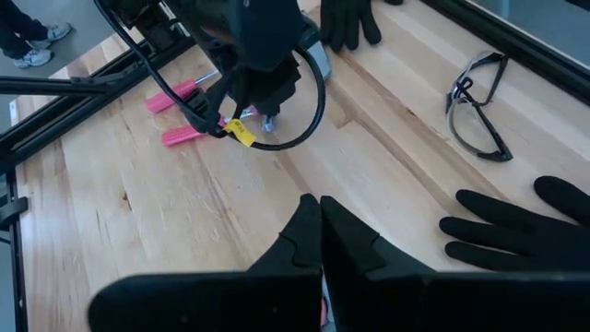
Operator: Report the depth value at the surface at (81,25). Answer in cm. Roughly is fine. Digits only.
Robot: 216
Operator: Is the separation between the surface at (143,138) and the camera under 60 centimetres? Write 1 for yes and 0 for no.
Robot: 1
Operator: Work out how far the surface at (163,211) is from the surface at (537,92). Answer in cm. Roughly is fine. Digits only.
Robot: 50
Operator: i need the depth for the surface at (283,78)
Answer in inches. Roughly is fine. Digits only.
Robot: 11
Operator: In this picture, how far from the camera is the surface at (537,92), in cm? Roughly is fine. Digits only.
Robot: 35
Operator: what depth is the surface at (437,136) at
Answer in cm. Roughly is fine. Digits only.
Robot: 36
